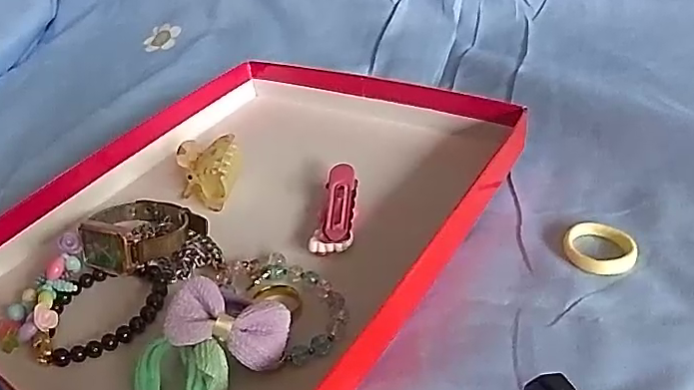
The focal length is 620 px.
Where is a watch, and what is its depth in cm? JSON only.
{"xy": [136, 240], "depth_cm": 28.6}
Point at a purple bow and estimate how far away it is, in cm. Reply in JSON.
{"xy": [231, 327], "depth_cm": 22.6}
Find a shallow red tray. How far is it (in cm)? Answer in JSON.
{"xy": [455, 232], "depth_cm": 26.6}
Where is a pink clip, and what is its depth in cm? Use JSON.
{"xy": [339, 205], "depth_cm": 30.8}
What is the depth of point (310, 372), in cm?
23.0
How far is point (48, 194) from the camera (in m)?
0.34
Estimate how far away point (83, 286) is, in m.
0.30
